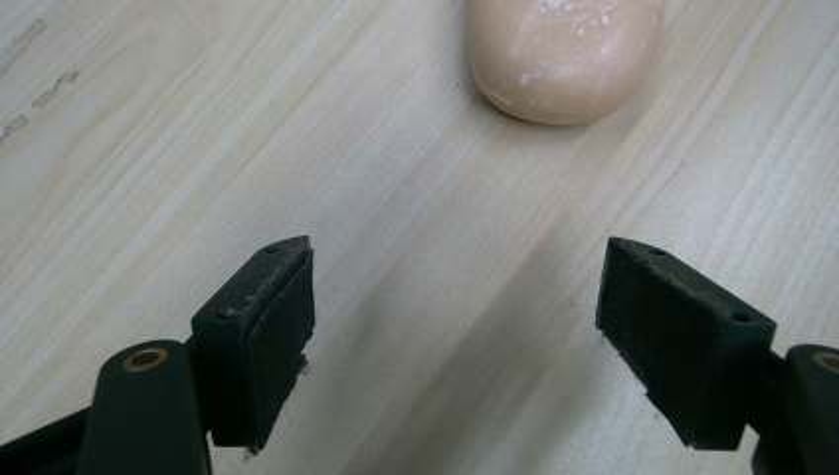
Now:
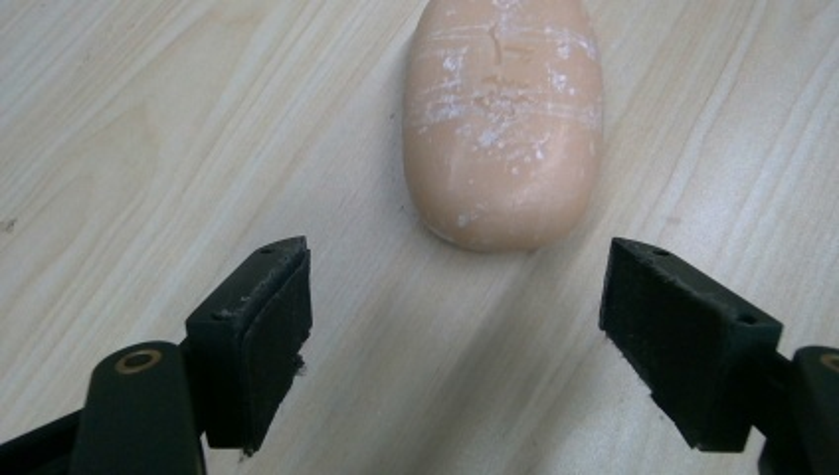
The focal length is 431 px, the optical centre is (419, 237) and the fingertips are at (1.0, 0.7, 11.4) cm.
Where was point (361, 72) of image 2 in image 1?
out of view
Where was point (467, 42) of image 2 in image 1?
out of view
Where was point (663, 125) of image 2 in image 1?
[716, 29]
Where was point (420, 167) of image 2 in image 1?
[486, 31]
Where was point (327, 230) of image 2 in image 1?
[383, 100]
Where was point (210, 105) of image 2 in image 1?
out of view
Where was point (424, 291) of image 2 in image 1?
[473, 162]
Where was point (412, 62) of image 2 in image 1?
out of view
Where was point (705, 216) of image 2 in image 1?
[749, 116]
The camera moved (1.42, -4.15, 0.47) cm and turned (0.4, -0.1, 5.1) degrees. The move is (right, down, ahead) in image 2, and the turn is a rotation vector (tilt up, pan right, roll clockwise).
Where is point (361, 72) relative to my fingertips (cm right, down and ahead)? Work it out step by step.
Match in image 1: out of view, so can't triangulate
Depth ≈ 15.2 cm
Right of the camera = (x - centre x) × depth / focal length = (361 - 419) × 15.2 / 431 = -2.0 cm
Down from the camera = (y - centre y) × depth / focal length = (72 - 237) × 15.2 / 431 = -5.8 cm
From the fingertips = (right, down, depth) - fingertips = (-2.0, -5.8, 15.2) - (1.0, 0.7, 11.4) = (-3.0, -6.5, 3.8) cm
Would closing now pinch that exact spot? no
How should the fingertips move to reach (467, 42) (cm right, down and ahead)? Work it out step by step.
Match in image 1: out of view, so can't triangulate
Depth ≈ 12.2 cm
Right of the camera = (x - centre x) × depth / focal length = (467 - 419) × 12.2 / 431 = 1.4 cm
Down from the camera = (y - centre y) × depth / focal length = (42 - 237) × 12.2 / 431 = -5.5 cm
From the fingertips = (right, down, depth) - fingertips = (1.4, -5.5, 12.2) - (1.0, 0.7, 11.4) = (0.4, -6.2, 0.8) cm
Would closing now pinch that exact spot? no
